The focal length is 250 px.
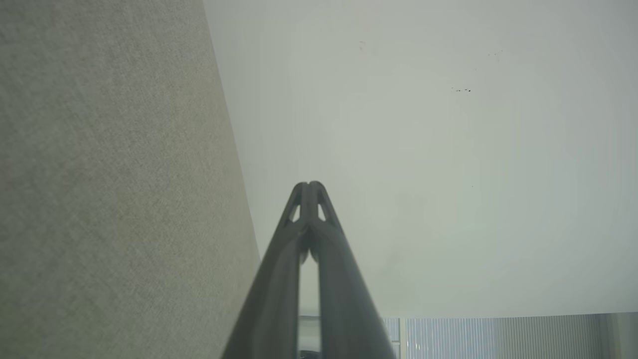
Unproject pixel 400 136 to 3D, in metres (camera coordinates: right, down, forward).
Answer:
(0.229, -0.098, 0.662)

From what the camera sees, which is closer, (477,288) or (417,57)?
(417,57)

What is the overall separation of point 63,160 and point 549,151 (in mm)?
933

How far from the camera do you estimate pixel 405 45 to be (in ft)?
1.749

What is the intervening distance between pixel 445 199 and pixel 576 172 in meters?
0.354

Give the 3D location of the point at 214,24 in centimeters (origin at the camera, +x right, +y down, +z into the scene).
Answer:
(-21.7, -31.4, 51.1)

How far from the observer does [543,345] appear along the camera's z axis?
1095mm

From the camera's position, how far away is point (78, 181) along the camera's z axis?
0.139 meters

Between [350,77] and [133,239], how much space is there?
1.722 ft

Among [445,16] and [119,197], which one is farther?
[445,16]

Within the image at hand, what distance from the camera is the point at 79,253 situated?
0.462ft

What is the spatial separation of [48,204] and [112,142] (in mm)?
55

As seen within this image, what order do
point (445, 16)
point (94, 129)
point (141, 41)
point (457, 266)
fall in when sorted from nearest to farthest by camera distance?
point (94, 129)
point (141, 41)
point (445, 16)
point (457, 266)

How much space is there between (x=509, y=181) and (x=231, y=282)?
0.808 metres

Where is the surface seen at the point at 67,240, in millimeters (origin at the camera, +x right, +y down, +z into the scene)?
(-143, 39, 133)

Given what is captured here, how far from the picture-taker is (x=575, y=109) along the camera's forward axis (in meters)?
0.574

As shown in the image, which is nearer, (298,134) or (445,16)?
(445,16)

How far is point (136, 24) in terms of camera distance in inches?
7.19

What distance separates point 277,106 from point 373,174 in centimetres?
34.0

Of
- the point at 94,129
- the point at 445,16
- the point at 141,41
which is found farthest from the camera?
the point at 445,16

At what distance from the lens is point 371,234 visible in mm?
881

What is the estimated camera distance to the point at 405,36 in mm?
523

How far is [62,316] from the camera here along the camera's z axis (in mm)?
130
